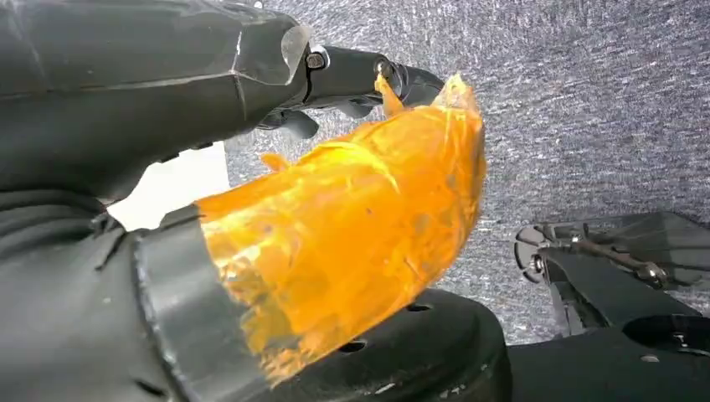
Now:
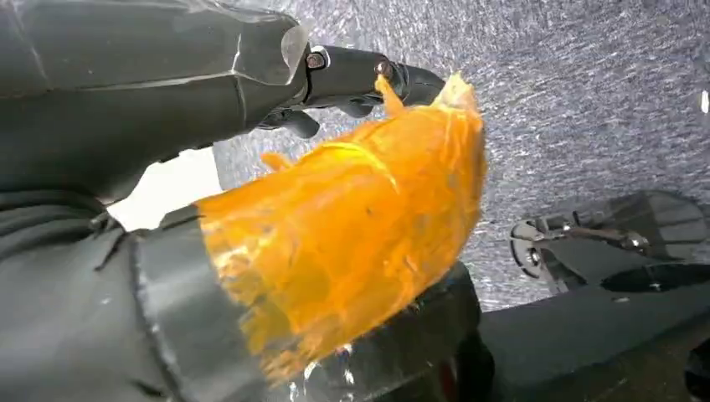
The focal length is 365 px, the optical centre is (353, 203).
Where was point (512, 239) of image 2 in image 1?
[517, 242]
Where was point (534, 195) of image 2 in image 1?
[546, 200]
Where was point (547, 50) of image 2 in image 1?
[582, 51]
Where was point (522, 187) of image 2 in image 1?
[534, 190]
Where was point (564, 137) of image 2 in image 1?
[585, 145]
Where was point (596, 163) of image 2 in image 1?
[615, 176]
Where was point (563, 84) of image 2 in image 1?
[592, 89]
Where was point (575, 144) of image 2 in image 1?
[596, 154]
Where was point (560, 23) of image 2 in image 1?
[600, 23]
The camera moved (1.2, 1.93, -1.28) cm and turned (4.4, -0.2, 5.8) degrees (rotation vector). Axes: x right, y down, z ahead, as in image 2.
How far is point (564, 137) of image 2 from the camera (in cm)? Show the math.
Same point in image 1: (585, 145)
Lens distortion: small
With the camera's turn undone = (585, 145) rotated by (-4.4, 0.2, -5.8) degrees = (579, 150)
Parallax in x = 579 - 564 = 15 px
Pixels from centre = 579 - 353 = 226 px
Depth = (focal length * move right - pixels from centre * move ahead) / parallax = (365 * 1.2 - 226 * (-1.28)) / 15 = (438 - (-289.28)) / 15 = 727.28 / 15 = 48.5 cm
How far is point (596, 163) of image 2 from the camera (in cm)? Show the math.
Same point in image 1: (615, 176)
Lens distortion: small
With the camera's turn undone = (615, 176) rotated by (-4.4, 0.2, -5.8) degrees = (613, 178)
Parallax in x = 613 - 596 = 17 px
Pixels from centre = 613 - 353 = 260 px
Depth = (focal length * move right - pixels from centre * move ahead) / parallax = (365 * 1.2 - 260 * (-1.28)) / 17 = (438 - (-332.8)) / 17 = 770.8 / 17 = 45.3 cm
